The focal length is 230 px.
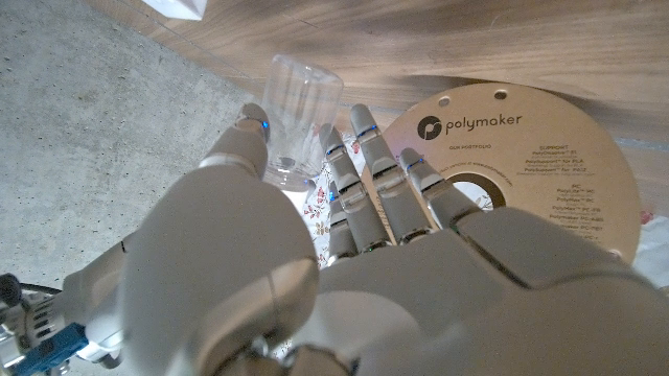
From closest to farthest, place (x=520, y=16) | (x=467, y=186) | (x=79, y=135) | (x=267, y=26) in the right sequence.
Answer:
(x=520, y=16)
(x=467, y=186)
(x=267, y=26)
(x=79, y=135)

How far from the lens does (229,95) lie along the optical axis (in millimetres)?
759

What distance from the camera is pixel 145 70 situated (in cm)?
61.2

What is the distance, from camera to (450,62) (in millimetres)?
195

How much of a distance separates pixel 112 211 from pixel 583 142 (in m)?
0.94

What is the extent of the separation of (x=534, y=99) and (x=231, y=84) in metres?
0.78

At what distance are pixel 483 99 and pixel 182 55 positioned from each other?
0.74 metres

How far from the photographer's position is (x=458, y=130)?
0.20 metres

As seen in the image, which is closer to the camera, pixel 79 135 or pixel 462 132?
pixel 462 132

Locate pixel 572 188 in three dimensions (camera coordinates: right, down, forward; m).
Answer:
(0.175, -0.004, 0.168)

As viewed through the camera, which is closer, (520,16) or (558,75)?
(520,16)

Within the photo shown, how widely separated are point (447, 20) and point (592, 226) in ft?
0.54

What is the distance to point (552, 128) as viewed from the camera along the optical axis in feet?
0.57

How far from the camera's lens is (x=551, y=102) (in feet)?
0.58

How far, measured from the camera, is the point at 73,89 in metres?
0.54

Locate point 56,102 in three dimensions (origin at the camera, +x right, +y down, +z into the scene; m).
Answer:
(-0.625, -0.193, 0.534)

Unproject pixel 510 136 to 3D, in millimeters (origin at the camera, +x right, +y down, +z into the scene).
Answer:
(145, -43, 186)

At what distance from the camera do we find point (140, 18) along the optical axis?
1.472 ft

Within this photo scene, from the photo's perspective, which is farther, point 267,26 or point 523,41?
point 267,26

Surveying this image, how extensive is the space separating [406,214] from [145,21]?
61.4 cm

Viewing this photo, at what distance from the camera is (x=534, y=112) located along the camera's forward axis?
180 mm

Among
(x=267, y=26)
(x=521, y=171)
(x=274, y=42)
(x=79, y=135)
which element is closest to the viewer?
(x=521, y=171)

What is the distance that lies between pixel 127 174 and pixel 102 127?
0.401ft
